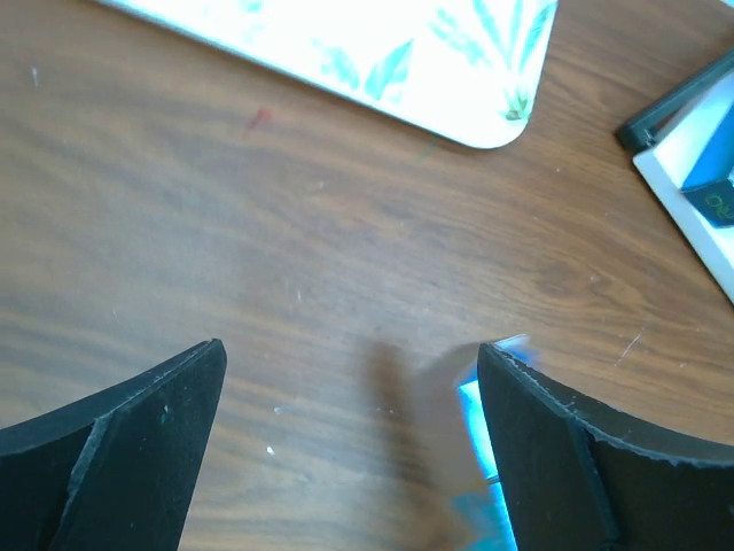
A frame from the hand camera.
- Estimate depth: pixel x=364, y=445. [centimeters] Roughly is fine. Number only.
= 31
- is pixel x=575, y=21 further away than 62cm from cam
True or false?
= false
- Is pixel x=530, y=188 at a shallower depth than pixel x=63, y=168? True or false?
= false
- As seen in the photo, which lies farther from the camera: pixel x=562, y=352 or pixel x=655, y=439?
= pixel x=562, y=352
- What distance is pixel x=163, y=370 from the camera at? [centimeters] Roughly is fine. Number only.
= 11
- how far pixel x=575, y=21 from pixel x=163, y=370
[centimeters] Roughly is fine. Number only.
= 44
